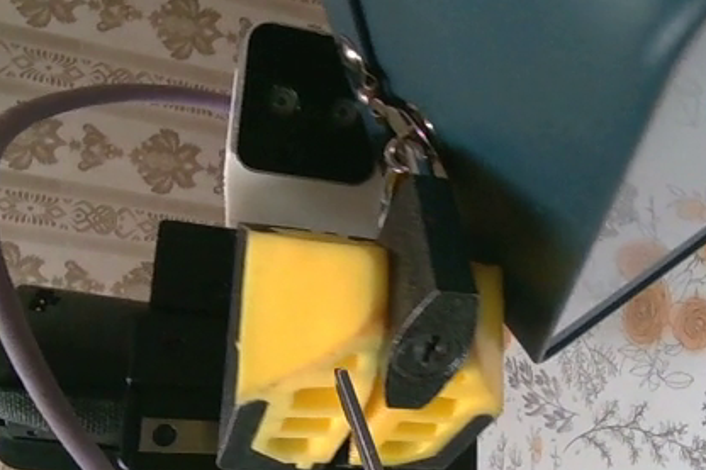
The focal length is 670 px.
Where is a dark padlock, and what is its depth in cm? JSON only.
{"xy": [433, 290], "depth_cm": 10.1}
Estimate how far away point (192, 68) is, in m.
0.69
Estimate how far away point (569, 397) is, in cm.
43.5
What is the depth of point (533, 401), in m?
0.48
